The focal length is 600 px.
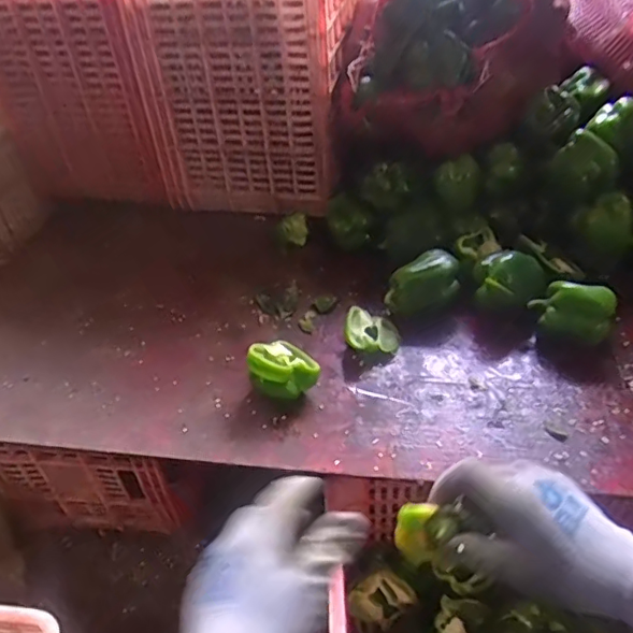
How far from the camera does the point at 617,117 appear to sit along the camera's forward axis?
88.6cm

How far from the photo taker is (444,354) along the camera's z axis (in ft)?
2.659

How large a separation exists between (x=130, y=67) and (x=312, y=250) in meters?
0.401

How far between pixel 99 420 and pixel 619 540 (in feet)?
1.905

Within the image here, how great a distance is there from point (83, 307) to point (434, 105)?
1.961ft

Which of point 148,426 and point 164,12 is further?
point 164,12

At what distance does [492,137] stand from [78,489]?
0.808 m

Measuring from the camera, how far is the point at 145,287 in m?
0.941

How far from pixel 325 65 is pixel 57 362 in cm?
57.5

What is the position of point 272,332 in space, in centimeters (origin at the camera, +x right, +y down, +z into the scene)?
(-6.3, 2.4, 85.0)

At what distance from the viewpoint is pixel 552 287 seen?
791 mm

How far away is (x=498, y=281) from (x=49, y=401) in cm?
60.1

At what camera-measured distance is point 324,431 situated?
0.721 metres

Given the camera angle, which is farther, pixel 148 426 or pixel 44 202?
pixel 44 202

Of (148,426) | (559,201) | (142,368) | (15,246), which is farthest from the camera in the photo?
(15,246)

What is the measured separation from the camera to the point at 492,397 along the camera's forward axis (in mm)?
751

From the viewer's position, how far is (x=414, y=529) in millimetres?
424

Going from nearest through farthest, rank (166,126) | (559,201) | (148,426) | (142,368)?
1. (148,426)
2. (142,368)
3. (559,201)
4. (166,126)

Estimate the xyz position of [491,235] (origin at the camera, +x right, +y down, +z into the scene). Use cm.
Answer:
(25.2, -11.4, 89.5)

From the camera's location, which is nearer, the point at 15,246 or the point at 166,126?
the point at 166,126

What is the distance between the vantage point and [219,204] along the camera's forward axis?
3.467 feet

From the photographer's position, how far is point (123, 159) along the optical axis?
1.049m

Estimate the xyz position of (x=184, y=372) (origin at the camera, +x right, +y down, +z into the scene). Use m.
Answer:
(-0.178, 0.076, 0.800)
